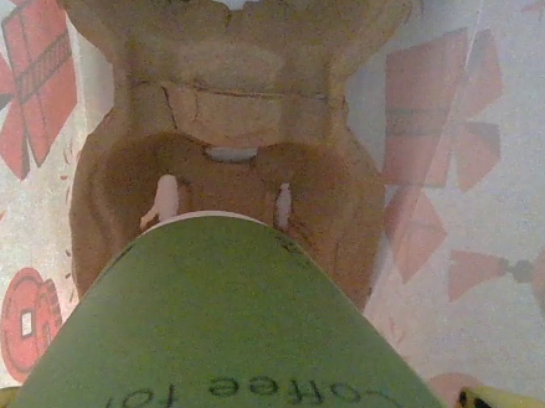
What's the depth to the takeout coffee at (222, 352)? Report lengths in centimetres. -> 6.3 centimeters
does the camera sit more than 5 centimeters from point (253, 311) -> Yes
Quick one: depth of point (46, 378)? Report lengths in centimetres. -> 6.8 centimeters
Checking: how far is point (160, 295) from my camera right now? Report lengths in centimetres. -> 8.1 centimeters
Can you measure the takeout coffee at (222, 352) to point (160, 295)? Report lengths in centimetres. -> 2.2 centimeters
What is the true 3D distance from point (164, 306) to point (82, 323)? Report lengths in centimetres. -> 1.7 centimeters
